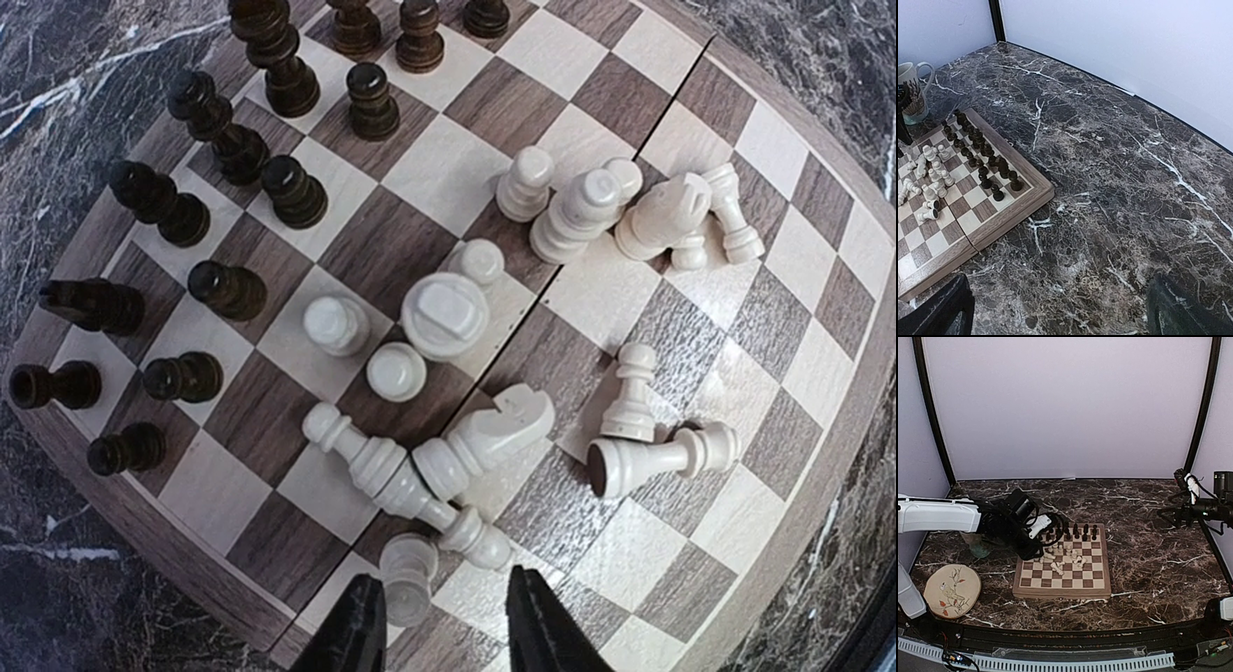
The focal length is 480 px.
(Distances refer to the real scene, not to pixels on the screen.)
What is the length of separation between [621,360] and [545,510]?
0.049m

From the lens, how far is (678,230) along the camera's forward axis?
110 millimetres

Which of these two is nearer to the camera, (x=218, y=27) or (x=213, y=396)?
(x=213, y=396)

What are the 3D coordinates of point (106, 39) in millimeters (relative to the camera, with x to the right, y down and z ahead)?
(-169, -153, 173)

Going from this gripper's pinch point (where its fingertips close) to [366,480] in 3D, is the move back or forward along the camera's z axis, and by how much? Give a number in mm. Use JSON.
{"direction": "forward", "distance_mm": 27}

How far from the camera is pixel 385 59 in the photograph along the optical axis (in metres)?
0.141

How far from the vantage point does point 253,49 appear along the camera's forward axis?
0.346ft

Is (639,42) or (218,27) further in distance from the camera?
(218,27)

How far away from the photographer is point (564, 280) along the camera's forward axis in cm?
13.7

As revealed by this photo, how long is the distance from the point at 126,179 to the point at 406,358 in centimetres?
8.6

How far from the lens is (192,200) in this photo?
0.418 ft

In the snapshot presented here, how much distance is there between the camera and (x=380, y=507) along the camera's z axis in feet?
0.437

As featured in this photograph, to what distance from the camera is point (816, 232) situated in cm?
13.9

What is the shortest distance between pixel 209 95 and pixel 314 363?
0.078 meters

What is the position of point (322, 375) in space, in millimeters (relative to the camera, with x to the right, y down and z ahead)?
(-32, 11, 135)

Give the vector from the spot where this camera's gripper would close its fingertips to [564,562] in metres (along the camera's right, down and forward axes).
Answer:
(0.037, 0.014, 0.040)

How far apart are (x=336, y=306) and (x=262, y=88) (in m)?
0.090

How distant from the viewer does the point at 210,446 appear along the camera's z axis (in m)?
0.134

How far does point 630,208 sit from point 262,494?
5.42 inches

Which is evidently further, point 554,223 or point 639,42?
point 639,42

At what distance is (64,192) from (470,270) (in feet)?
0.637

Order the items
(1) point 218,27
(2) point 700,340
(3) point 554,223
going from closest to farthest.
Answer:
(3) point 554,223, (2) point 700,340, (1) point 218,27

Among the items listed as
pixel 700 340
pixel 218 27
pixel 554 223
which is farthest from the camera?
pixel 218 27

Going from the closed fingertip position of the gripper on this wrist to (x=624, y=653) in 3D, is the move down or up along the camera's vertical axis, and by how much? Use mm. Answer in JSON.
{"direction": "down", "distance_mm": 52}

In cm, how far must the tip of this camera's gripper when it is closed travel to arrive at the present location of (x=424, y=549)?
3.4

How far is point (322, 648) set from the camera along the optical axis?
6.4 cm

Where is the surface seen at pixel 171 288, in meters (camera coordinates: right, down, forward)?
(-0.084, -0.015, 0.136)
